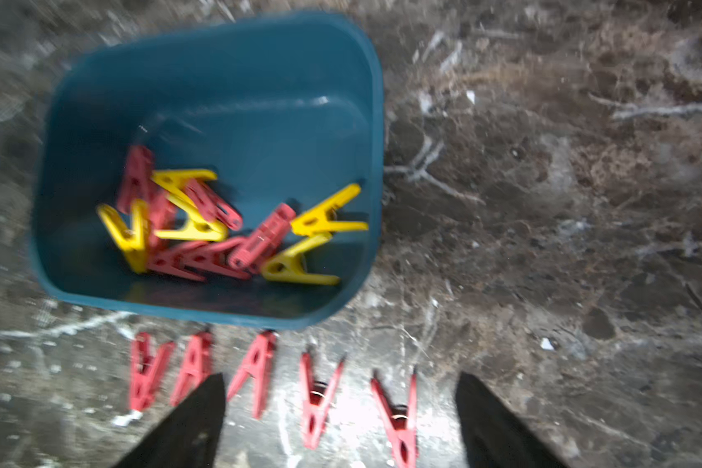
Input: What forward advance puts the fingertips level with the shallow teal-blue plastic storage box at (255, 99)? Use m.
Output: ~0.185 meters
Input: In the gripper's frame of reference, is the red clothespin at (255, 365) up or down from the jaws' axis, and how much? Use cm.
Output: 8.7 centimeters down
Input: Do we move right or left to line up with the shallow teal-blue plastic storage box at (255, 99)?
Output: left
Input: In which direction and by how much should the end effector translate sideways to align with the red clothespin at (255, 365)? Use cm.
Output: 6.1 centimeters left
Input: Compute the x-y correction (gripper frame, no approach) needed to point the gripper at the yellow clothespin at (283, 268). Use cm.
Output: 4.2 centimeters left, then 3.1 centimeters down
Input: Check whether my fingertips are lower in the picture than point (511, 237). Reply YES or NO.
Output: YES
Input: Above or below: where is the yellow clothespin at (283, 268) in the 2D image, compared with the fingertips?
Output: above
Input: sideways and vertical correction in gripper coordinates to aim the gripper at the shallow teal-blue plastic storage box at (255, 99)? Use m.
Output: 0.070 meters left, then 0.072 meters up
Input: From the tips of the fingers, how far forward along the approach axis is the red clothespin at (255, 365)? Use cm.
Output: ~7.6 centimeters
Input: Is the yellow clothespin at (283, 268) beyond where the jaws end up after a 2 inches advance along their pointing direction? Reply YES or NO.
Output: YES
